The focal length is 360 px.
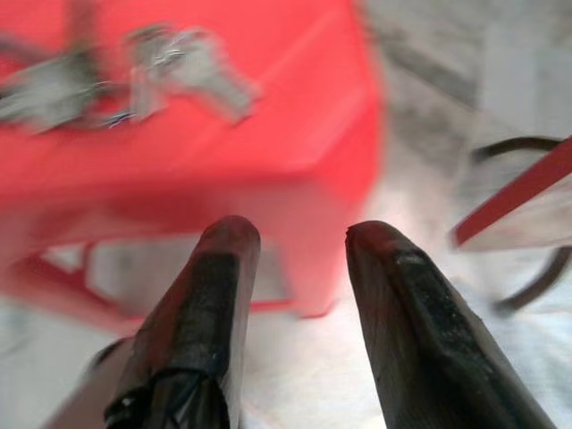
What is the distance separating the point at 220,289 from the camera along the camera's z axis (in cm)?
6.1

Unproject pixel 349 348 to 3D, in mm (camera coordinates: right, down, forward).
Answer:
(98, 207, 549)

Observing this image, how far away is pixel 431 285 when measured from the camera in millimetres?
63

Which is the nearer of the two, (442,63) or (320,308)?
(320,308)

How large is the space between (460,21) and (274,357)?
2.699 feet

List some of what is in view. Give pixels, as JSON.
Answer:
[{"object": "keys", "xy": [171, 63]}]

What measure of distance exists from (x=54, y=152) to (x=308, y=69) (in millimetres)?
116

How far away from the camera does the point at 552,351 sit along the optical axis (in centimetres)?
56.0

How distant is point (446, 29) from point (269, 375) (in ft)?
2.650

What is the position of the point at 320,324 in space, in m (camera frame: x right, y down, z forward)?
(0.055, 0.174, 0.558)

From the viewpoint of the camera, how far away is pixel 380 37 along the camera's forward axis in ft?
2.602

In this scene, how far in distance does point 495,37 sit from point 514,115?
202 mm

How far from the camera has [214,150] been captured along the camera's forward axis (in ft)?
0.512

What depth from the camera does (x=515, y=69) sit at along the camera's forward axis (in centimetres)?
78.4

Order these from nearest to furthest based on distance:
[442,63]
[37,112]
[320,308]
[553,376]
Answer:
[37,112], [320,308], [553,376], [442,63]

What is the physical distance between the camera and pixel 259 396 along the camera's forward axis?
1.724 feet

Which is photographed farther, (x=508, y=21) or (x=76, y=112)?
(x=508, y=21)

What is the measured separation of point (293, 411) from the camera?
1.707 ft
